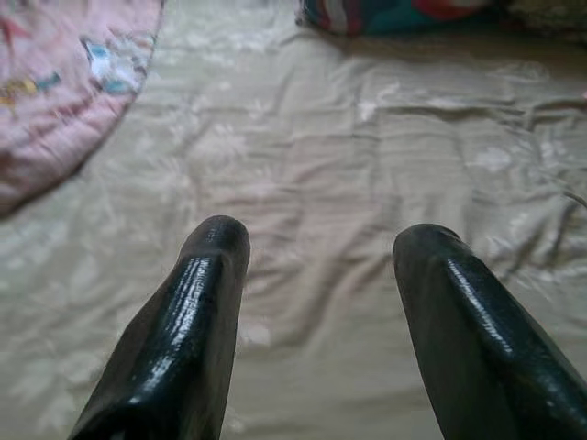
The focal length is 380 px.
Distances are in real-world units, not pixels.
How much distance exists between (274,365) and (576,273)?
1.268ft

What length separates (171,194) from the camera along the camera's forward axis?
48.7 cm

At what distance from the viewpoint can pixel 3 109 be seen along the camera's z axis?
1.751 feet

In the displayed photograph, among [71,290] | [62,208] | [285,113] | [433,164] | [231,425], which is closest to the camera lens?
[231,425]

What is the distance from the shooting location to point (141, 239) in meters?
0.435

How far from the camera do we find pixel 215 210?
1.557 feet

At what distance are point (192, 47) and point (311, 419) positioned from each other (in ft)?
2.363

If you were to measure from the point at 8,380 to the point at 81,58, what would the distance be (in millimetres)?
558

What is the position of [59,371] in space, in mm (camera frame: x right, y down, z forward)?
(-213, 140, 332)

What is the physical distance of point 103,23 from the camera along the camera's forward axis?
29.50 inches

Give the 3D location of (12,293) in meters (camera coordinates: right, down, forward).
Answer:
(-0.289, 0.078, 0.376)

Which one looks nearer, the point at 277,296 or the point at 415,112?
the point at 277,296

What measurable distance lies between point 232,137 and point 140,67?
25.8cm

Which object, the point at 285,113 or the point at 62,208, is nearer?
the point at 62,208

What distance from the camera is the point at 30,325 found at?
0.356 m

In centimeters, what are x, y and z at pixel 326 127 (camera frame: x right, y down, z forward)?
(5.5, -15.0, 61.1)

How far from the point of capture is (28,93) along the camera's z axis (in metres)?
0.571

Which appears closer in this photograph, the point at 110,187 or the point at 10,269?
the point at 10,269

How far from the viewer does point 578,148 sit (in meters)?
0.623

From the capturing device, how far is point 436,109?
26.23 inches

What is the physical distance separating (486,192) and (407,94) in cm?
26.1

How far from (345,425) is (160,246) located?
0.903ft

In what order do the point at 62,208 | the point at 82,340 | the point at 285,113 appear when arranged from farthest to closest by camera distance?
the point at 285,113
the point at 62,208
the point at 82,340
